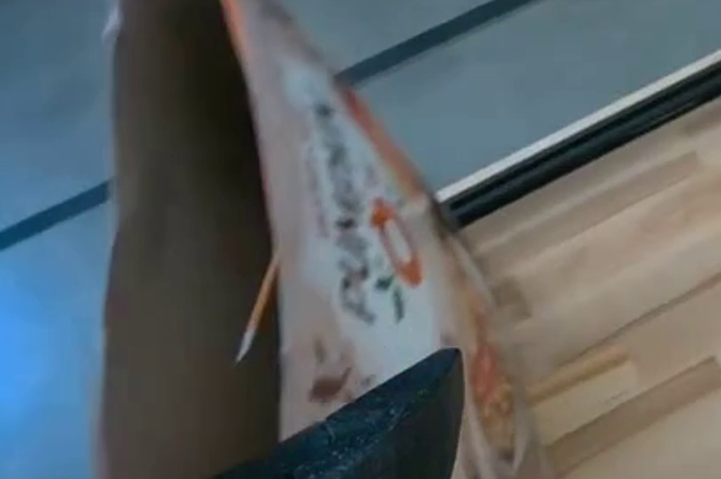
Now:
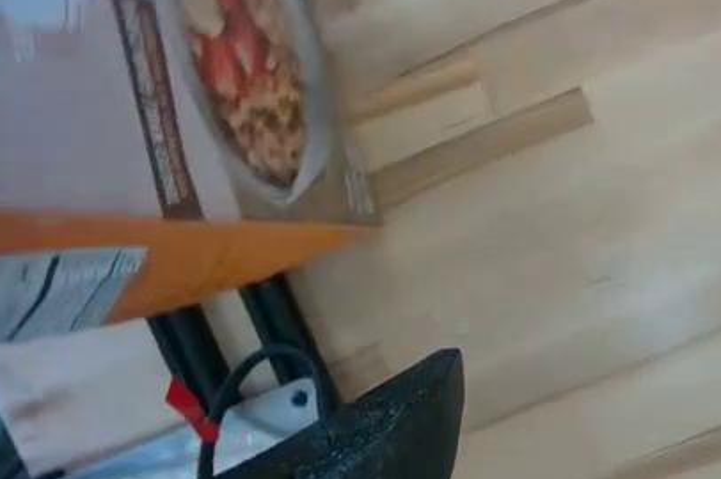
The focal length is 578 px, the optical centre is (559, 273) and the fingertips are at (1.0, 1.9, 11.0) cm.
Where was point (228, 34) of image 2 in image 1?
[480, 351]
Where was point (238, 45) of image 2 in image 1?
[479, 357]
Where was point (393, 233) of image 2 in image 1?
out of view
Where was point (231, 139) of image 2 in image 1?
[485, 428]
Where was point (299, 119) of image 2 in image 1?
[512, 406]
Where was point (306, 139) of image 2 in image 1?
[516, 421]
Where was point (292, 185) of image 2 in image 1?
[514, 459]
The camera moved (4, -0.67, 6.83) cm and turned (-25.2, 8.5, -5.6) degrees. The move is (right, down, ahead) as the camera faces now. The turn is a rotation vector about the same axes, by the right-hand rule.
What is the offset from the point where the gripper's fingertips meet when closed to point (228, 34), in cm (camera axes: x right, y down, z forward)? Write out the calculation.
In image 1: (480, 351)
Lens distortion: small
With the camera's turn undone = (480, 351) rotated by (25.2, -8.5, 5.6) degrees = (389, 75)
Parallax in x = 389 - 228 = 161 px
Pixels from centre = 389 - 559 = -170 px
Depth = (focal length · move right - pixels from centre · move ahead) / parallax = (578 · 4 - (-170) · 6.83) / 161 = (2312 - (-1161.1)) / 161 = 3473.1 / 161 = 21.6 cm
Right of the camera ≈ -12.5 cm
Down from the camera ≈ -9.1 cm
Offset = (right, down, depth) - fingertips = (-12.5, -9.1, 21.6) - (1.0, 1.9, 11.0) = (-13.5, -11.0, 10.6) cm
Would the fingertips close on that exact spot? no
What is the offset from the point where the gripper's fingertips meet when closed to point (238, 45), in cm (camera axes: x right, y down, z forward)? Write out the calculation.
In image 1: (479, 357)
Lens distortion: small
With the camera's turn undone = (479, 357) rotated by (25.2, -8.5, 5.6) degrees = (388, 82)
Parallax in x = 388 - 238 = 150 px
Pixels from centre = 388 - 559 = -171 px
Depth = (focal length · move right - pixels from centre · move ahead) / parallax = (578 · 4 - (-171) · 6.83) / 150 = (2312 - (-1167.93)) / 150 = 3479.93 / 150 = 23.2 cm
Right of the camera ≈ -13.0 cm
Down from the camera ≈ -9.3 cm
Offset = (right, down, depth) - fingertips = (-13.0, -9.3, 23.2) - (1.0, 1.9, 11.0) = (-14.0, -11.2, 12.2) cm
Would the fingertips close on that exact spot? no
